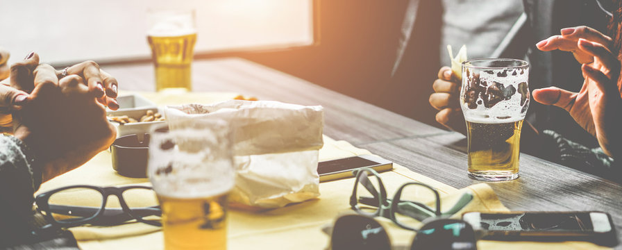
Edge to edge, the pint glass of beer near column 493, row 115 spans 71 mm.
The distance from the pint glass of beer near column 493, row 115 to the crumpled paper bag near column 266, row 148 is 278 mm.
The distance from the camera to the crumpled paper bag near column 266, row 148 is 961 mm.
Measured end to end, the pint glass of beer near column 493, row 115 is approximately 141 mm.
